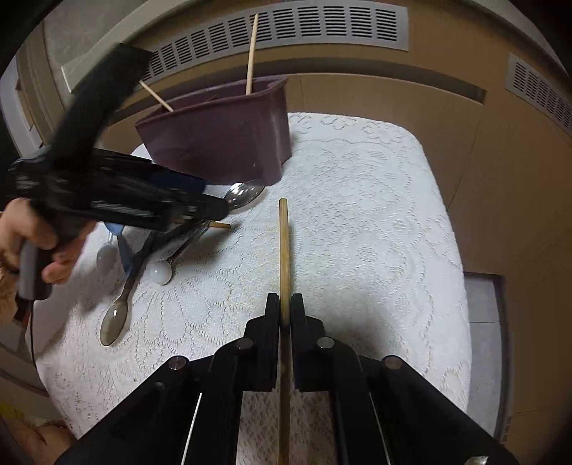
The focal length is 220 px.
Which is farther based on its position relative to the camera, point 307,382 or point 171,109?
point 171,109

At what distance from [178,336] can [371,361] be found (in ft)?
0.495

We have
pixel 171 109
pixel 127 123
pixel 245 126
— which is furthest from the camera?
pixel 127 123

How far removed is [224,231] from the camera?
0.705 ft

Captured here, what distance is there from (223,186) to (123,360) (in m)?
0.227

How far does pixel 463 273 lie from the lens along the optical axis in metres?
0.151

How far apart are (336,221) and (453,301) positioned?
13.0cm

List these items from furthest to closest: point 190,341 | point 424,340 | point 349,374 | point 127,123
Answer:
point 127,123 → point 190,341 → point 424,340 → point 349,374

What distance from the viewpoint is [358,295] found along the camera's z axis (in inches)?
6.24

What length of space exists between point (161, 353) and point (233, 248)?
0.118m

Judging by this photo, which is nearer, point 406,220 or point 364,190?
point 406,220

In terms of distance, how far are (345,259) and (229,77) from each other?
0.374m

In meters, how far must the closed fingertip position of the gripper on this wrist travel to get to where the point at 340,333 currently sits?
0.050

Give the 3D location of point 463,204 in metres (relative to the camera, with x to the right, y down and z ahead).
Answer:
(0.412, -0.088, 0.379)

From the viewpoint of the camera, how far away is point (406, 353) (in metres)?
0.125

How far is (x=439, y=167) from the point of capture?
338mm

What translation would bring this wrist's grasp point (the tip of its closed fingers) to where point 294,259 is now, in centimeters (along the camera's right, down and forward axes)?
(0.7, -2.2, 5.6)

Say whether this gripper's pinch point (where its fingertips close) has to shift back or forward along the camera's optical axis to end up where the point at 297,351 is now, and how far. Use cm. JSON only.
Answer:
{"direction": "back", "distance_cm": 4.8}

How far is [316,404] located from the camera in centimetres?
11.5

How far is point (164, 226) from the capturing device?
0.379 feet

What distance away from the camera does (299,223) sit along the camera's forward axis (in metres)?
0.207

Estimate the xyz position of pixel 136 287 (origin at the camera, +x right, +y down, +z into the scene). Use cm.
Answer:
(-15.5, 4.6, 19.0)

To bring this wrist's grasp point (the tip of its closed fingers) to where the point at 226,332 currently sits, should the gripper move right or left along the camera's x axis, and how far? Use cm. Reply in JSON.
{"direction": "left", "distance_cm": 4.6}

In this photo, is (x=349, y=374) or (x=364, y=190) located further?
(x=364, y=190)

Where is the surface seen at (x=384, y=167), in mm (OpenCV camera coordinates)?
(125, -93, 243)

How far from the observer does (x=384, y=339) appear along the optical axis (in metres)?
0.135

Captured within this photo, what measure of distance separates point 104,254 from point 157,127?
0.181 metres
